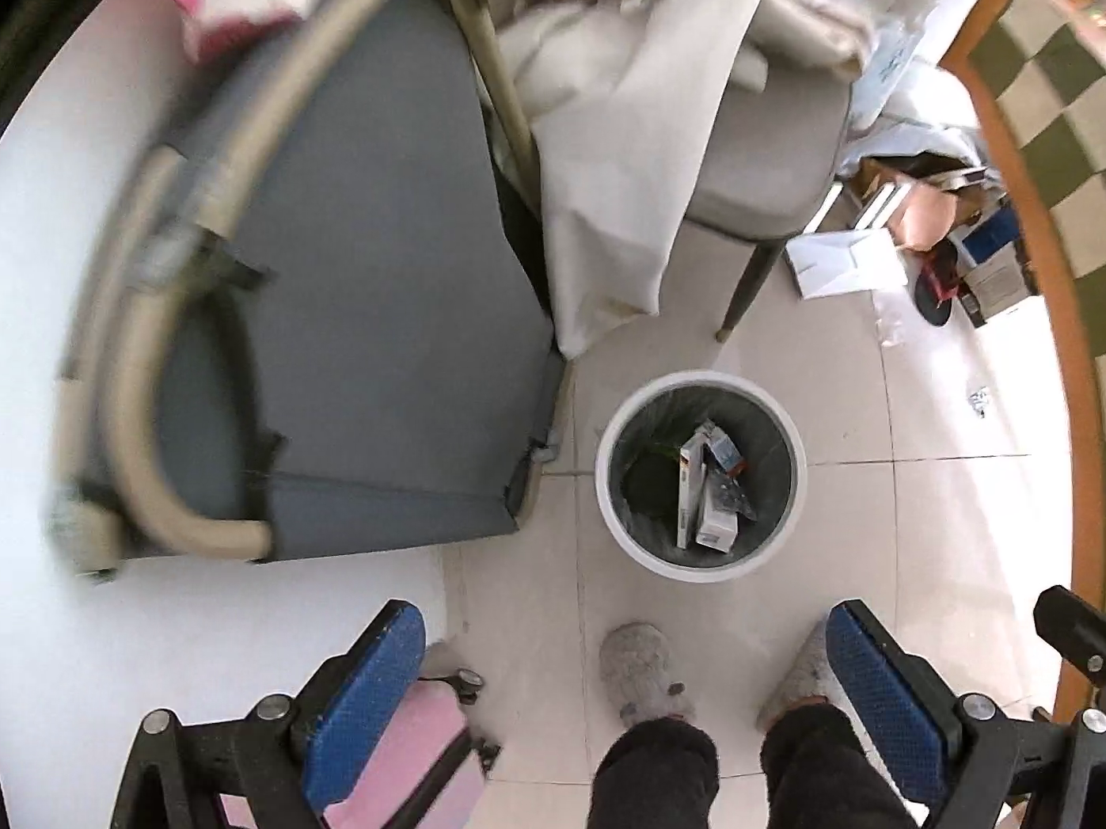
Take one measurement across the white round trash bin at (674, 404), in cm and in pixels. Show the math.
Actual span ≈ 24.8 cm
Opposite edges: (598, 451), (803, 502)
Span in pixels = √((803 - 598)² + (502 - 451)²) = 211 px
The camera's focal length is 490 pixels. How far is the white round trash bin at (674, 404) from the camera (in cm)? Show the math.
Distance = focal length · actual span / span in pixels = 490 · 24.8 / 211 = 57.6 cm
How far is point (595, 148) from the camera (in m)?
0.39
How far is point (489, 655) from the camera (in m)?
0.79
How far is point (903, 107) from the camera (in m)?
0.63
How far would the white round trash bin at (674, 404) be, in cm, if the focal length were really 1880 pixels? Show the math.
Distance = focal length · actual span / span in pixels = 1880 · 24.8 / 211 = 221.0 cm
